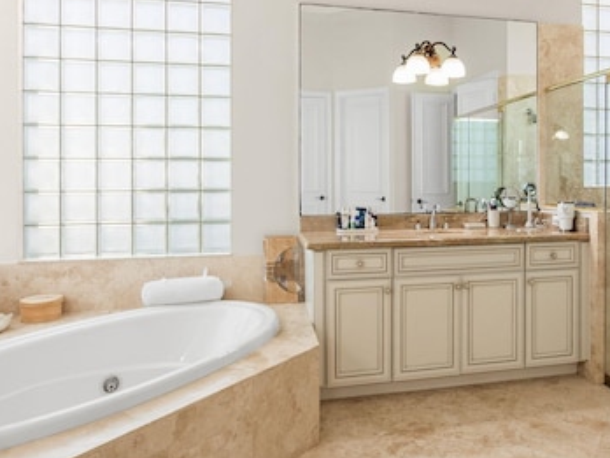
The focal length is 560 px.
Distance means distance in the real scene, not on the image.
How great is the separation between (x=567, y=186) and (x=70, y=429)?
2.76 metres

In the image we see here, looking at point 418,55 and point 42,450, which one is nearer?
point 42,450

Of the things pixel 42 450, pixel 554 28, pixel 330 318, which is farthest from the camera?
pixel 554 28

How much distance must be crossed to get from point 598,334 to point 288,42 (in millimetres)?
2348

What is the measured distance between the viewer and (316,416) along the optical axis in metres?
2.41

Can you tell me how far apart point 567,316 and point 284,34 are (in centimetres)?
218

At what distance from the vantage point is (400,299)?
109 inches

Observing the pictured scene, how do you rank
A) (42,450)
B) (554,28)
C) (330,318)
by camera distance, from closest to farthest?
1. (42,450)
2. (330,318)
3. (554,28)

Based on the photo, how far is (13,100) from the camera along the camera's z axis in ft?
9.68

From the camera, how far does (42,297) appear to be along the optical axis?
2.94m

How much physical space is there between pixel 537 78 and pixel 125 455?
9.76 ft

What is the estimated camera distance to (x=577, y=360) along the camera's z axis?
9.73ft

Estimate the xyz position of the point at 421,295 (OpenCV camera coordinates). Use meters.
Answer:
(0.59, 0.33, 2.77)

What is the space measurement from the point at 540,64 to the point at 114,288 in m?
2.78

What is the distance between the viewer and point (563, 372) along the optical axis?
3056mm

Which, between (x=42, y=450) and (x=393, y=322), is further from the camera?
(x=393, y=322)

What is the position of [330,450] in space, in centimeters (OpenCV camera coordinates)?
(12, 91, 237)

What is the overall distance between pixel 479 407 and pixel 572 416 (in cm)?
43

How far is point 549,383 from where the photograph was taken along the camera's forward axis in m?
2.96

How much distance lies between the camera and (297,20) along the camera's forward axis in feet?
10.0

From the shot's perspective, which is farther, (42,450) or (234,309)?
(234,309)

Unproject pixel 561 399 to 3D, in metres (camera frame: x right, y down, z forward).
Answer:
(1.31, 0.86, 2.76)

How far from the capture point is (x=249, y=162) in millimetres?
3101
